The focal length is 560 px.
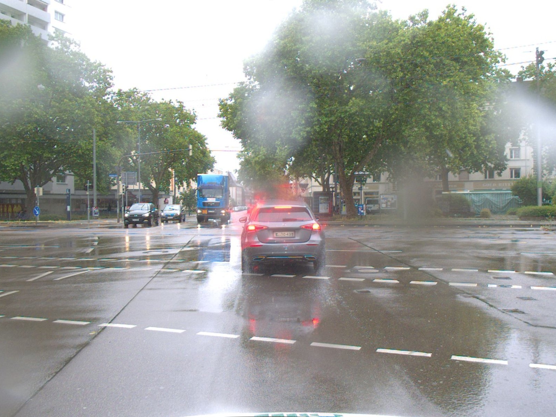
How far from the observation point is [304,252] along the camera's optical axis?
36.2ft

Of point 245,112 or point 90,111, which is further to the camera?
point 90,111

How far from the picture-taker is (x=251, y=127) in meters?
50.5

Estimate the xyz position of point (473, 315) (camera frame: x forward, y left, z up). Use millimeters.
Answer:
(7395, -2559, -1329)

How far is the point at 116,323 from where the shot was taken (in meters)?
6.97

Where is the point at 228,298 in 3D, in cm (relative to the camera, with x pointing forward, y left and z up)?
(1085, 96, -165)

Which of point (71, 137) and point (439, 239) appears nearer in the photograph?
point (439, 239)

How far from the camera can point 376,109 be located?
41.9 metres

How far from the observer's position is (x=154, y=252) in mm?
16970

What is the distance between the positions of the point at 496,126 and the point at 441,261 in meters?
63.8

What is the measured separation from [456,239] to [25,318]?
587 inches

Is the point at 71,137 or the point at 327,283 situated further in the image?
the point at 71,137

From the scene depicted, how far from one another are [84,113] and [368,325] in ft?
197

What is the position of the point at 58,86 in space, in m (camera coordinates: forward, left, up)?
(61.90, 24.43, 12.90)

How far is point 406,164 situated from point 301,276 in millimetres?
44232

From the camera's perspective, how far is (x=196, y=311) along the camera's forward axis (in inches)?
304

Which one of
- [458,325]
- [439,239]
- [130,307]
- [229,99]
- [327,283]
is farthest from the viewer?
[229,99]

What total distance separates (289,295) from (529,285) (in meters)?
4.15

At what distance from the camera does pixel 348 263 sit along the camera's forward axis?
36.3 ft

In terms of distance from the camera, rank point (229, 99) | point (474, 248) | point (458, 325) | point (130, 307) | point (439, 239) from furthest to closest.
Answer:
point (229, 99) > point (439, 239) > point (474, 248) > point (130, 307) > point (458, 325)

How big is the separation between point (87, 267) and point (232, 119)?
1321 inches

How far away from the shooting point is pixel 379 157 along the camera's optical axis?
59893mm

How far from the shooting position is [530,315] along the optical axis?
7.40 m
